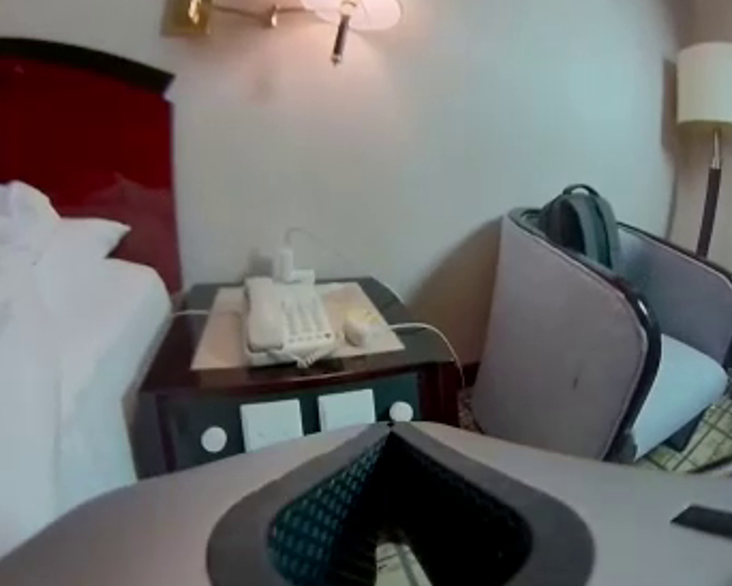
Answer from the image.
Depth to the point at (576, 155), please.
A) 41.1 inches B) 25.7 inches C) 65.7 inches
A) 41.1 inches
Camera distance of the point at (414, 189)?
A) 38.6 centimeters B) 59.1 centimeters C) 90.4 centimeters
C) 90.4 centimeters
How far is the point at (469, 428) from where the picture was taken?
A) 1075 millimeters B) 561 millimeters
A) 1075 millimeters
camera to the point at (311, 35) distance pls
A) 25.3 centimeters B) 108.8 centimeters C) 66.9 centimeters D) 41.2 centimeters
C) 66.9 centimeters
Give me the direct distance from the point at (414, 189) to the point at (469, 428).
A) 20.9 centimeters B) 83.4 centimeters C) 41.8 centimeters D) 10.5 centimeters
B) 83.4 centimeters
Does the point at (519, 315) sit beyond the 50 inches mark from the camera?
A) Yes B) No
B) No
